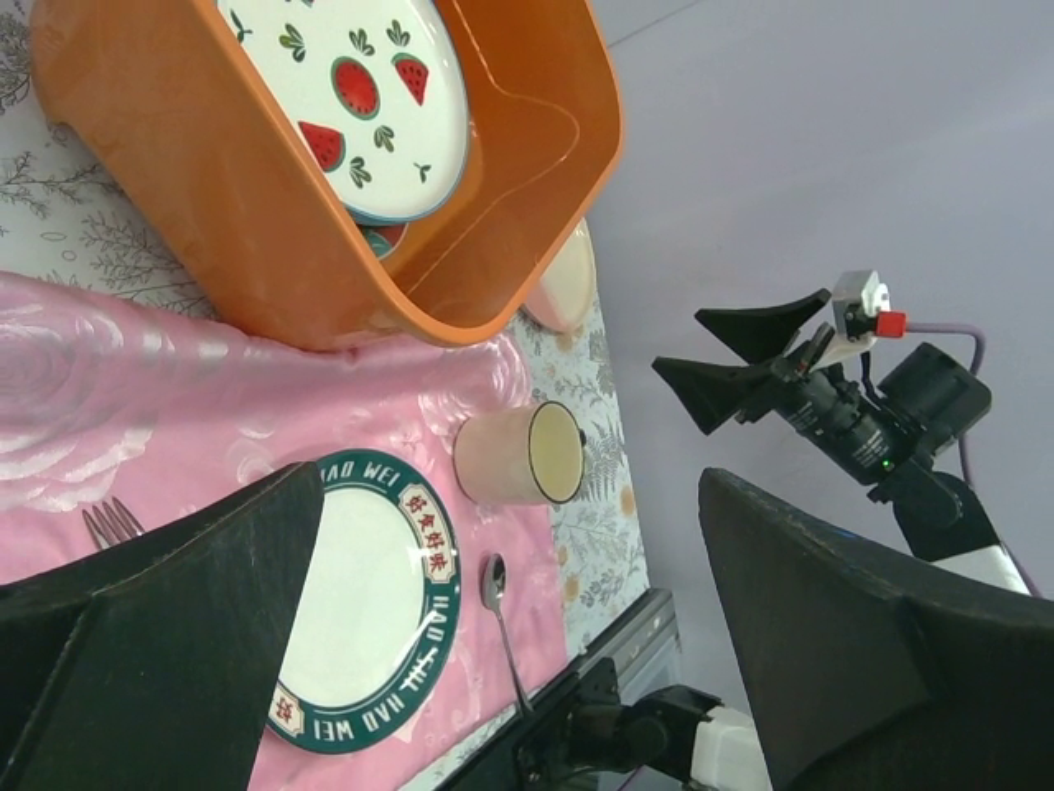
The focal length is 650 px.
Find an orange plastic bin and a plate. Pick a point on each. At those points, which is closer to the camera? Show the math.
Orange plastic bin: pixel (152, 78), depth ≈ 27.6 cm
Plate: pixel (374, 625), depth ≈ 46.8 cm
Compare the depths: 27.6 < 46.8
Closer to the camera: orange plastic bin
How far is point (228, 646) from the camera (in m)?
0.103
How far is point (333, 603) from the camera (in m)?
0.442
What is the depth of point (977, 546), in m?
0.471
